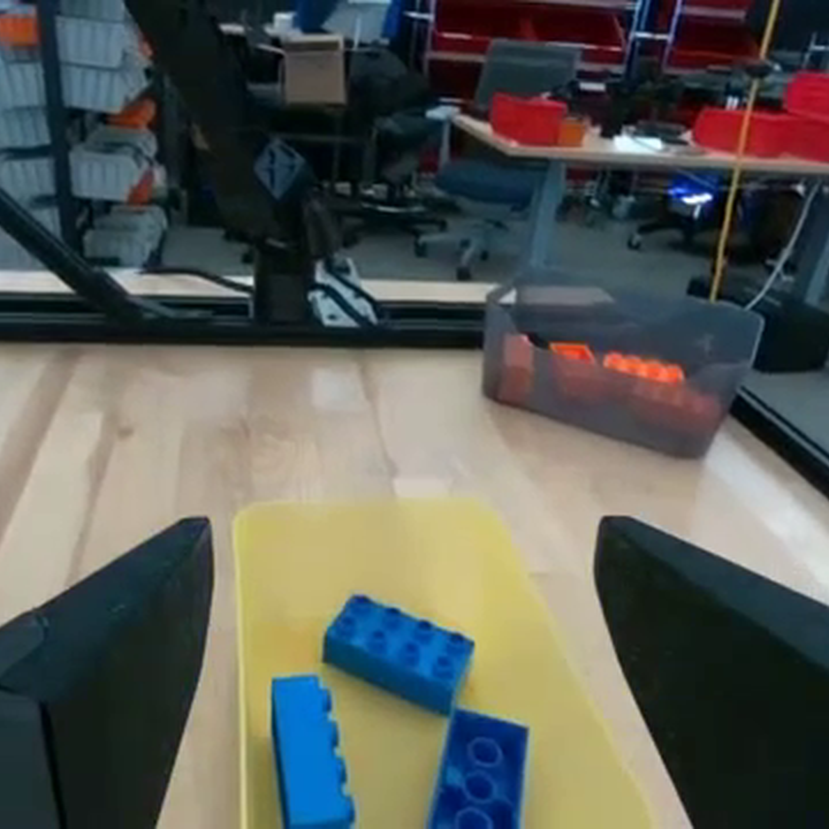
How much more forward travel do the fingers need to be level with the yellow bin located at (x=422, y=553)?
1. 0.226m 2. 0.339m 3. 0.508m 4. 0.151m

1. 0.226m

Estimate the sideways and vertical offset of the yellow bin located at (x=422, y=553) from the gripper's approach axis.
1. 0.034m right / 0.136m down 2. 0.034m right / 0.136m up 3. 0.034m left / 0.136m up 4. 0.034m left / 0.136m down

1. 0.034m right / 0.136m down

